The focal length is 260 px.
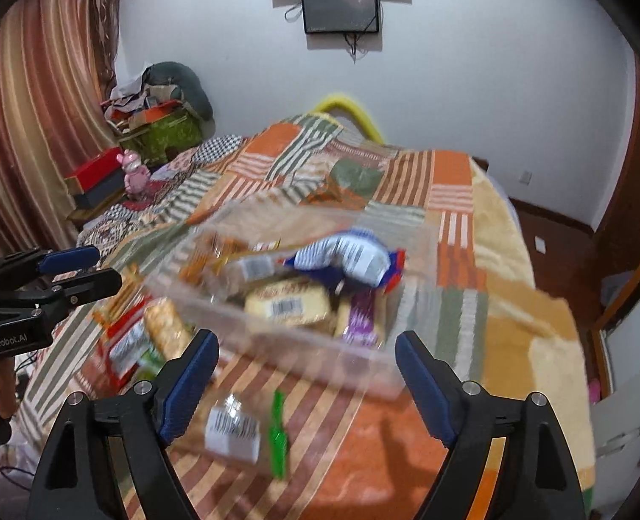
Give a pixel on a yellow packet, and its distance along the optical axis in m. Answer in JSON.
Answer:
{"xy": [287, 305], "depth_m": 0.229}

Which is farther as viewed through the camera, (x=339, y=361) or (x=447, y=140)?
(x=447, y=140)

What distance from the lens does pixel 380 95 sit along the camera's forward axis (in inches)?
49.23

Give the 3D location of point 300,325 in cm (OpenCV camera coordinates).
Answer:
(-1.6, 5.5, 21.5)

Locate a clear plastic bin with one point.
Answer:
(313, 355)

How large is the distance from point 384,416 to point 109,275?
224 mm

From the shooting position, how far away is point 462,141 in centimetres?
129.2

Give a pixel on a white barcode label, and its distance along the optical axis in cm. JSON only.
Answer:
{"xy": [232, 431], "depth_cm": 13.0}

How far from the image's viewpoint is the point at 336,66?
3.873ft

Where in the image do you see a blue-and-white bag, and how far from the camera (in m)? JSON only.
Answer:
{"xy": [346, 253], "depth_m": 0.215}

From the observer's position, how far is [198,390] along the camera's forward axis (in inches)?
3.15

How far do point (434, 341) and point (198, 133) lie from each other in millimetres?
1915

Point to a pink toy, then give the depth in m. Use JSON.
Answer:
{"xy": [132, 173], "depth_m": 0.859}

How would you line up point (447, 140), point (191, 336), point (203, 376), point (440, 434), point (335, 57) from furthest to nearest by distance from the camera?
point (447, 140), point (335, 57), point (191, 336), point (203, 376), point (440, 434)

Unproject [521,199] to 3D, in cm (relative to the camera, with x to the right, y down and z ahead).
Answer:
(140.5, -43.1, 138.6)

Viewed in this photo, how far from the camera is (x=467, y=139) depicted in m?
1.273

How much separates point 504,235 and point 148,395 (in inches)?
22.03

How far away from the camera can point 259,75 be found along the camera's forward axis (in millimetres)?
1290

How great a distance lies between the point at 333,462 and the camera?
5.86 inches

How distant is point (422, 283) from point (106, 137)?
195.9 cm

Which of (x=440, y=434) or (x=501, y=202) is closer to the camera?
(x=440, y=434)

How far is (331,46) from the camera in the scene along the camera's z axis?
3.601 ft
